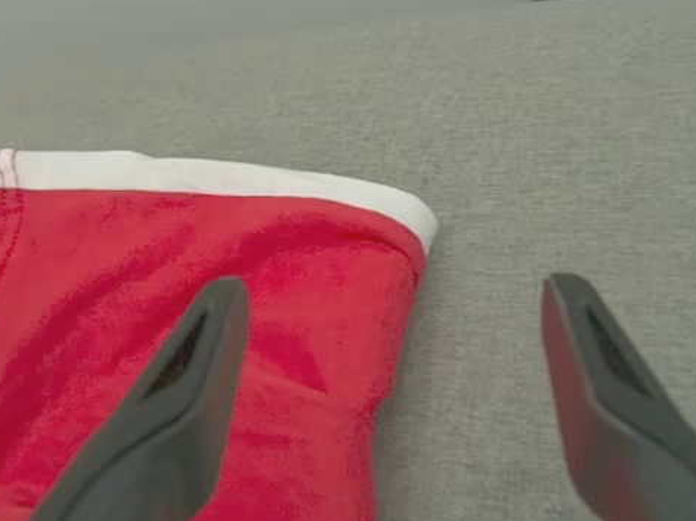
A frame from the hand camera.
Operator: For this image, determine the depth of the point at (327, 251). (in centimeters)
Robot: ~22.0 centimetres.
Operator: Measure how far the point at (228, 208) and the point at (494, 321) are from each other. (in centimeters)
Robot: ~8.9 centimetres.
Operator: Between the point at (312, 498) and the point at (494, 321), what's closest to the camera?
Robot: The point at (312, 498).
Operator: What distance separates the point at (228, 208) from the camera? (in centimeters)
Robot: ~22.8 centimetres.
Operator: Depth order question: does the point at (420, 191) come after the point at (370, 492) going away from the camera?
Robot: Yes.
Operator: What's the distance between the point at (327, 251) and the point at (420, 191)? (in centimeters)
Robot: ~6.5 centimetres.
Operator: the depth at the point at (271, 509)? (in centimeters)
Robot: ~17.7 centimetres.
